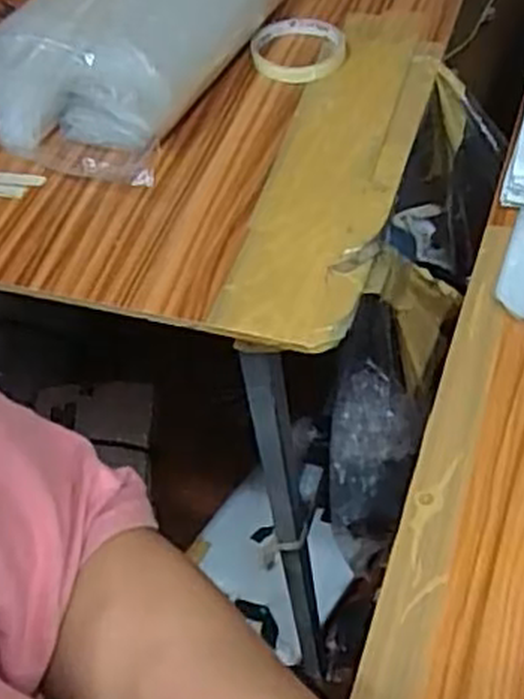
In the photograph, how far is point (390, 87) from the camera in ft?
2.338

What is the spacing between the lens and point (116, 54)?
62.5cm

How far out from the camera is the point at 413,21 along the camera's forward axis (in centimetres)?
77.5

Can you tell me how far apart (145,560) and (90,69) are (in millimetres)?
426

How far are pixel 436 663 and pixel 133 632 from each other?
0.167 metres

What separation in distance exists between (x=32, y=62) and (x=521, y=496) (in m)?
0.469

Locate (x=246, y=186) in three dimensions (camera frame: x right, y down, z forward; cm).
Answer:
(-1.2, -12.6, 64.5)

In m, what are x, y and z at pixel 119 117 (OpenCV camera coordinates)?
(-0.112, -0.182, 0.656)

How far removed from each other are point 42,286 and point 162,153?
0.502 feet

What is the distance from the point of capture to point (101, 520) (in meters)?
0.344

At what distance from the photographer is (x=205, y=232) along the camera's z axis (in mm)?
610

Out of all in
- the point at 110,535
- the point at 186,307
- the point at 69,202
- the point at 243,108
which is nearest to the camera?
the point at 110,535

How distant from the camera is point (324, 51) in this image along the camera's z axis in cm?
76.2

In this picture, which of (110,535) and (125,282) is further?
(125,282)

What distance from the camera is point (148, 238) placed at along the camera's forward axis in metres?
0.611

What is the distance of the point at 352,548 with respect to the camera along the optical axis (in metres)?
0.804

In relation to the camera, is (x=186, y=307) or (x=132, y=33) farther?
(x=132, y=33)

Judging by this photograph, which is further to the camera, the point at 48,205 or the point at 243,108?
the point at 243,108

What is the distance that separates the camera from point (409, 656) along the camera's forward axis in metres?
0.401

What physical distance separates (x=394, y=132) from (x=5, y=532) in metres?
0.482

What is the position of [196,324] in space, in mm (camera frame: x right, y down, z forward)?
(-44, -17, 563)

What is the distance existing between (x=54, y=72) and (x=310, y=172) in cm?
20.8

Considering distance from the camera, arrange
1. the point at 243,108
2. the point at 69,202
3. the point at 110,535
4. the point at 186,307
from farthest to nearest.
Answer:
the point at 243,108 > the point at 69,202 > the point at 186,307 > the point at 110,535
